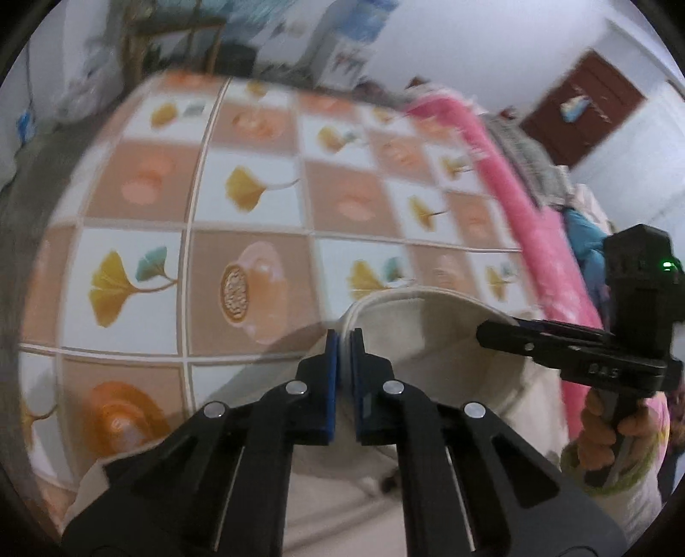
Input: Tell me the distance between the camera and pixel [493, 152]. Use centimeters. Just the number.
Output: 43.9
Input: How far is pixel [340, 62] from where the picture was taken, in centimeters? Just the number.
Output: 119.4
Input: Which is nearest the camera out of pixel [319, 383] and the pink blanket roll located at [514, 193]?
Output: pixel [319, 383]
Input: What's the depth of pixel [196, 384] in this frame, in centimeters? Just the number.
Output: 13.0
Input: Estimate the real-world distance between pixel [445, 258] and pixel [319, 383]. Use centimeters. Just the number.
Output: 23.3
Input: Is pixel [422, 257] nearer to the point the photo was taken from than pixel [406, 61]? Reply YES or NO.
Output: YES.
Input: What's the distance from my viewpoint to pixel [445, 258], in centimeters? Just the number.
Output: 27.6
